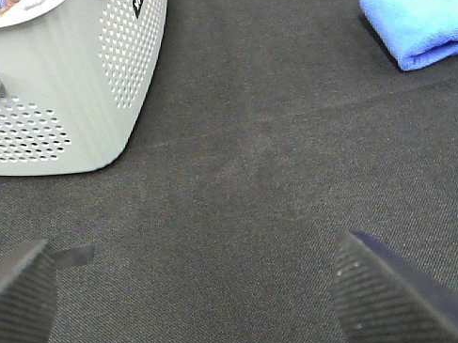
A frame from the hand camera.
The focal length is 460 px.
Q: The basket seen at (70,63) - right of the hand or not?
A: no
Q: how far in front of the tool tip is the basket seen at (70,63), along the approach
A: About 253 mm.
